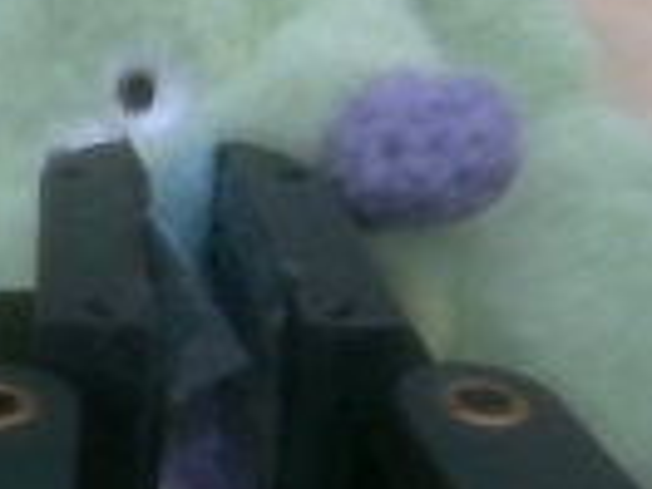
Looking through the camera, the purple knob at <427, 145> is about 8.9 centimetres away.
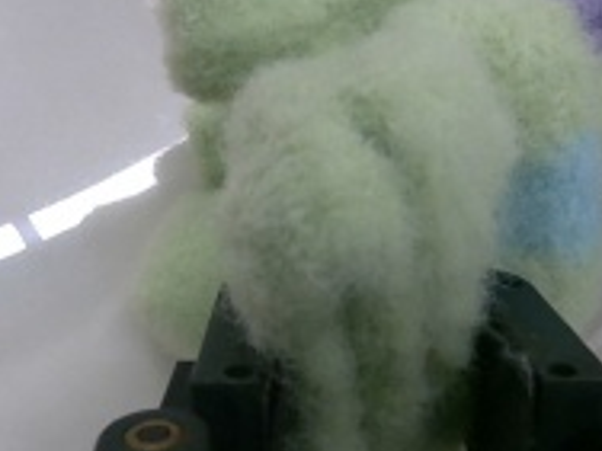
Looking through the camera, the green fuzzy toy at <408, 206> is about 7.7 centimetres away.
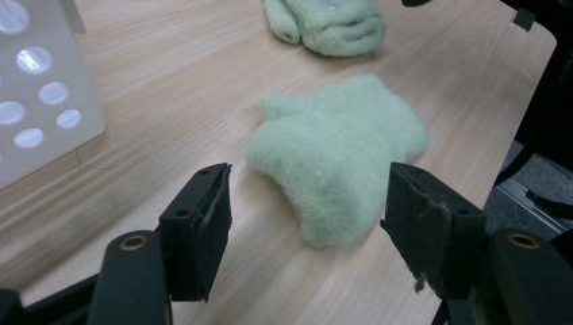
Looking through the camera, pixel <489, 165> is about 19.6 centimetres away.
